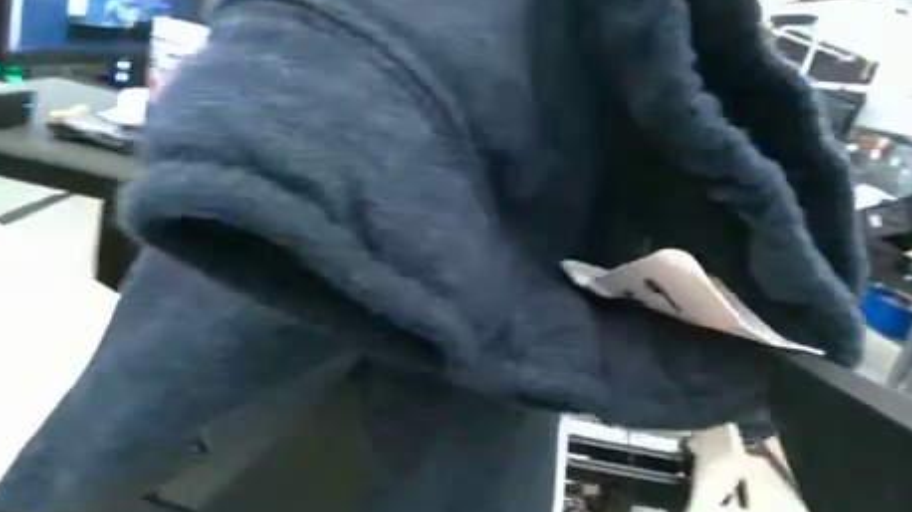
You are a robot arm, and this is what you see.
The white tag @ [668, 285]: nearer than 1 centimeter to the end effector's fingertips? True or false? false
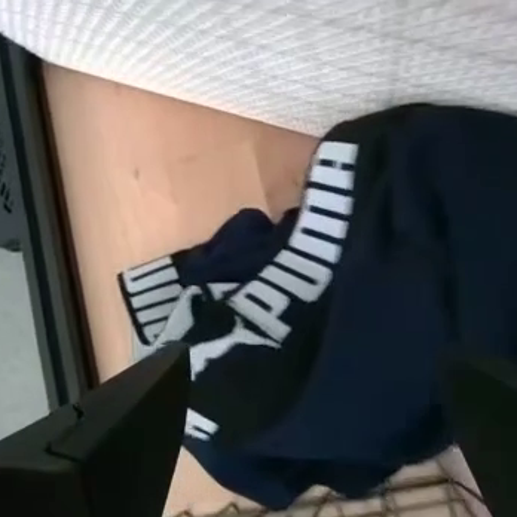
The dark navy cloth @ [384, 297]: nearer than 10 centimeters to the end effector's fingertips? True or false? true
